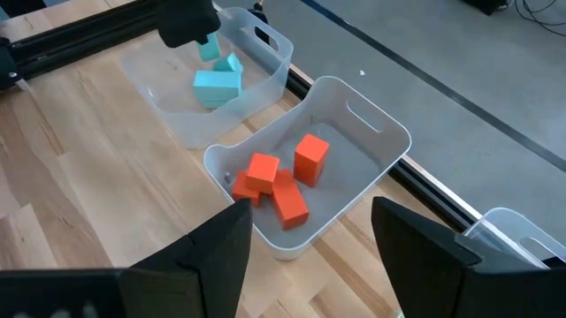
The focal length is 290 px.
* **the blue block at pixel (228,64) left or right of hand:** left
* **wrist-cam vertical offset from the gripper axis to the blue block at pixel (228,64):** 3.9 cm up
* **the blue block at pixel (228,64) forward separation from the gripper tips along the approach axis:** 34.7 cm
